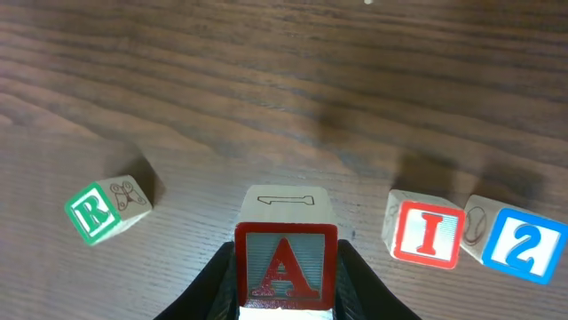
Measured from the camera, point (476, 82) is 15.8cm away.
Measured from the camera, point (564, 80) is 15.0cm away.
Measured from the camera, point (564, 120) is 15.2cm away.
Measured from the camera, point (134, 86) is 19.4cm away.
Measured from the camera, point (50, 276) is 21.5cm away.
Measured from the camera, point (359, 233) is 17.4cm away.
